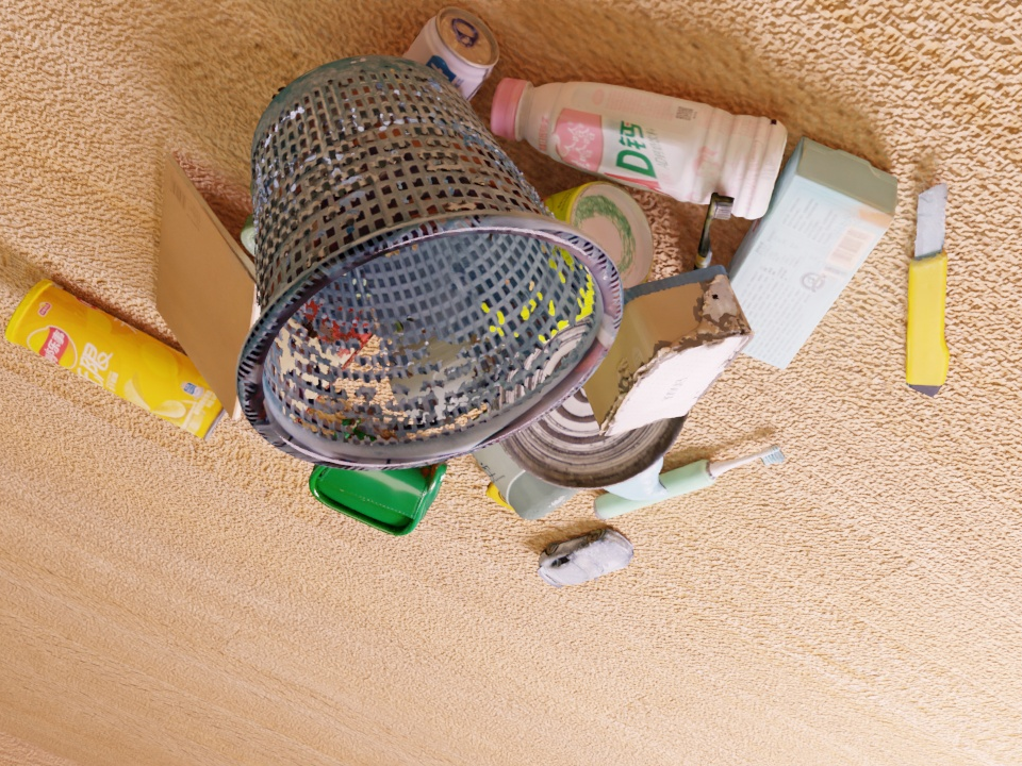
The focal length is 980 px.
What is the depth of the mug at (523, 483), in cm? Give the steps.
Edge pixels: (473, 453), (561, 505)
Actual span parallel to the image plane ≈ 9.4 cm
Apparent span = √((561 - 473)² + (505 - 453)²) = 102 px
Depth = focal length × actual span / apparent span = 980 × 9.4 / 102 = 90.3 cm
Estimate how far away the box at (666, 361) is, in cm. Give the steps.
Edge pixels: (581, 390), (752, 333)
Actual span parallel to the image plane ≈ 13.6 cm
Apparent span = √((752 - 581)² + (390 - 333)²) = 180 px
Depth = focal length × actual span / apparent span = 980 × 13.6 / 180 = 74.0 cm
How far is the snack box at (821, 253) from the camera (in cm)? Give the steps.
Edge pixels: (859, 157), (746, 355)
Actual span parallel to the image plane ≈ 16.7 cm
Apparent span = √((859 - 746)² + (355 - 157)²) = 228 px
Depth = focal length × actual span / apparent span = 980 × 16.7 / 228 = 71.8 cm
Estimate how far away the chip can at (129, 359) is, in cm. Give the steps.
Edge pixels: (16, 307), (225, 413)
Actual span parallel to the image plane ≈ 23.7 cm
Apparent span = √((225 - 16)² + (413 - 307)²) = 234 px
Depth = focal length × actual span / apparent span = 980 × 23.7 / 234 = 99.3 cm
